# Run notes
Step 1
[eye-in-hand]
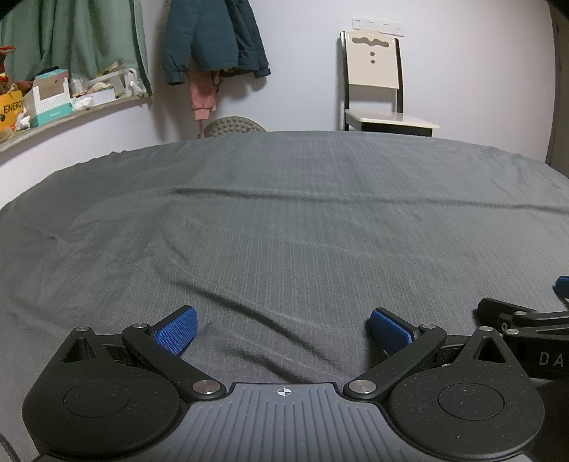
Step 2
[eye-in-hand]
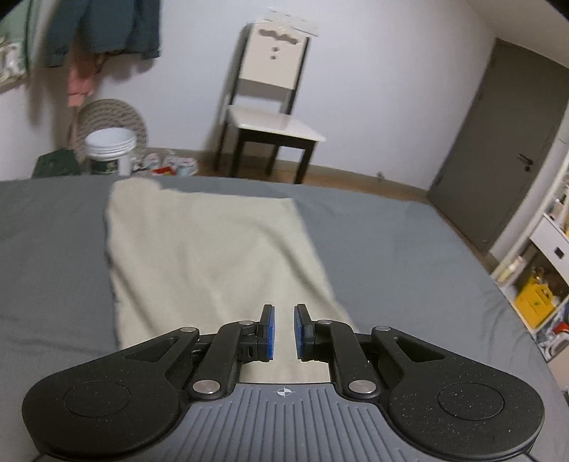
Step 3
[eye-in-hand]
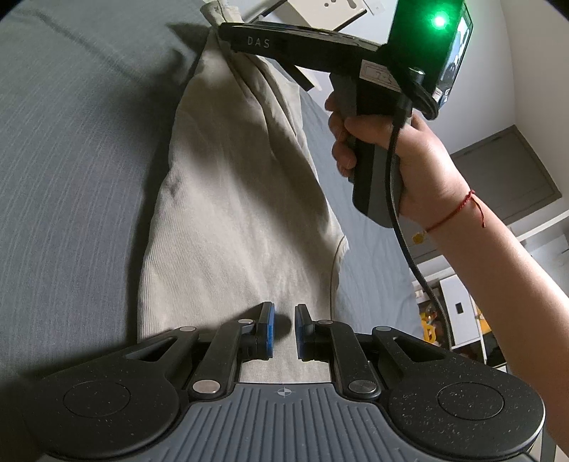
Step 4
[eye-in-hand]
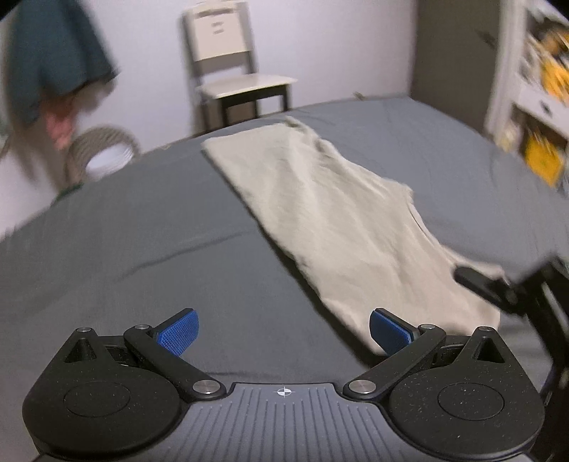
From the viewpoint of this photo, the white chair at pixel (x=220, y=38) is 115 centimeters away.
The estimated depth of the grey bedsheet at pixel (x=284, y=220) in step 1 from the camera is 24 centimeters.
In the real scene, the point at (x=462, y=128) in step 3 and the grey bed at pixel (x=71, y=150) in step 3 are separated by 278 centimeters, point to point.
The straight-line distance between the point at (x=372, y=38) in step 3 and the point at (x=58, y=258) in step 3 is 186 centimeters.
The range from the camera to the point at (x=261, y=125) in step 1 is 154 centimeters.
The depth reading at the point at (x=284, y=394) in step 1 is 6 centimeters.
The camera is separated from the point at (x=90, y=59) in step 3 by 13 centimeters.
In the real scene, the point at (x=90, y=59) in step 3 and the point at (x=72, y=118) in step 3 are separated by 7 centimeters, point to point.
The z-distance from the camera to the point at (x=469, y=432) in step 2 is 4 centimeters.
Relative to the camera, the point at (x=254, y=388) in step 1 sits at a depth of 6 centimeters.
